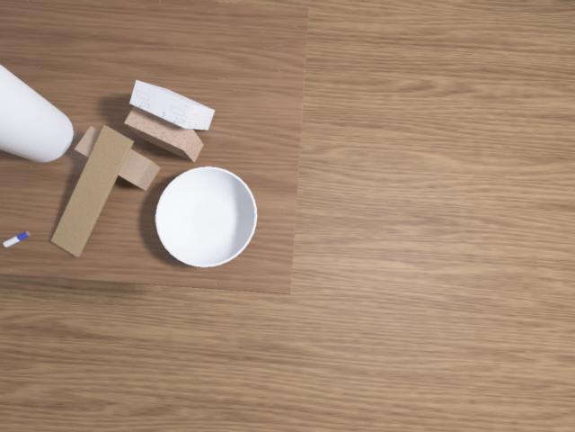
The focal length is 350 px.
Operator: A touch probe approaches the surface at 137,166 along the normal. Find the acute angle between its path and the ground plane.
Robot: 90°
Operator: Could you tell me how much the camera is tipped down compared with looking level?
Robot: 81°
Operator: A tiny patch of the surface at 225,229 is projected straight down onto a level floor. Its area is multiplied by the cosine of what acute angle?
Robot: 2°
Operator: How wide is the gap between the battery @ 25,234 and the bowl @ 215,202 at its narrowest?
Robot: 25 centimetres
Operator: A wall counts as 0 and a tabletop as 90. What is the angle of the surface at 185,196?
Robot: 46°
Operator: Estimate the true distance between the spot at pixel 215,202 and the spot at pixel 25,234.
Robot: 35 centimetres
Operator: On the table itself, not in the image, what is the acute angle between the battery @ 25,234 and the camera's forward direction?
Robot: 62°
